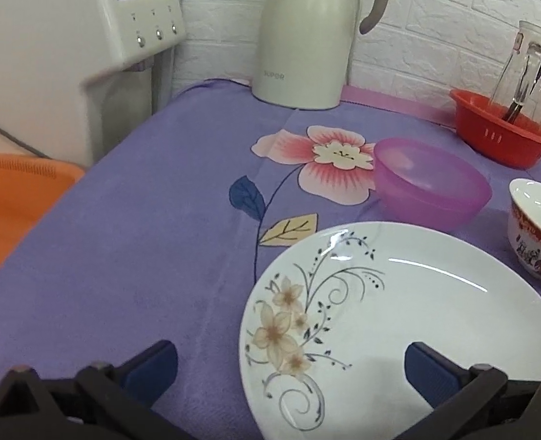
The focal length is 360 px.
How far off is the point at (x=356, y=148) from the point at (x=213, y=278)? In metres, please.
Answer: Approximately 0.237 metres
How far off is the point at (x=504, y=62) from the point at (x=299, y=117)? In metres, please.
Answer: Approximately 0.397 metres
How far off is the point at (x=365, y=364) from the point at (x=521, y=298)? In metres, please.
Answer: Approximately 0.102 metres
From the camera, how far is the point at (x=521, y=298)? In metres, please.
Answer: Approximately 0.169 metres
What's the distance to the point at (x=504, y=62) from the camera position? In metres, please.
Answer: Approximately 0.490 metres
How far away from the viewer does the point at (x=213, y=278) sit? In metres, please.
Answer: Approximately 0.203 metres
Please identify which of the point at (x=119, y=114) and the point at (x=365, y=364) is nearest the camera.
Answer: The point at (x=365, y=364)
